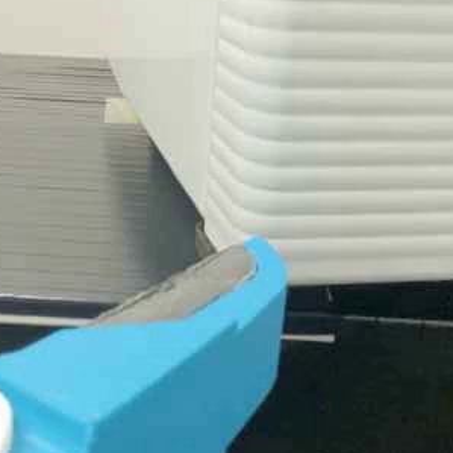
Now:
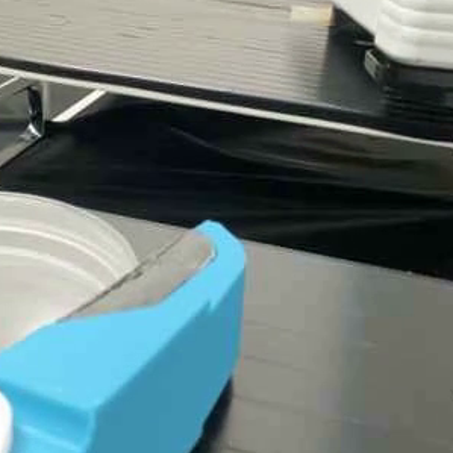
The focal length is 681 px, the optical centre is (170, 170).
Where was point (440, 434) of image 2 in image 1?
out of view
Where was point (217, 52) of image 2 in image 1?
[5, 205]
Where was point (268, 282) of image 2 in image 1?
out of view
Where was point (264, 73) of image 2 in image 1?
[68, 241]
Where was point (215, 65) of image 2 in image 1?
[1, 237]
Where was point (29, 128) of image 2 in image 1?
out of view
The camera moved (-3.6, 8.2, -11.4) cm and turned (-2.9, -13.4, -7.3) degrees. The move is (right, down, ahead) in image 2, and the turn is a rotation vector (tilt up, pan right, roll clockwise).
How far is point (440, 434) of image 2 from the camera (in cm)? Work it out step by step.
In image 1: out of view, so can't triangulate
Depth by eye ≈ 16.2 cm
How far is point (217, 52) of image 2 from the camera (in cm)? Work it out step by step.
In image 1: (5, 205)
Lens distortion: small
With the camera's turn undone = (5, 205) rotated by (2.9, 13.4, 7.3) degrees = (166, 159)
Parallax in y = 159 - 52 = 107 px
Pixels from centre = 159 - 170 = -11 px
Depth = (focal length · move down - pixels from centre · move ahead) / parallax = (681 · 8.2 - (-11) · (-11.4)) / 107 = (5584.2 - 125.4) / 107 = 5458.8 / 107 = 51.0 cm
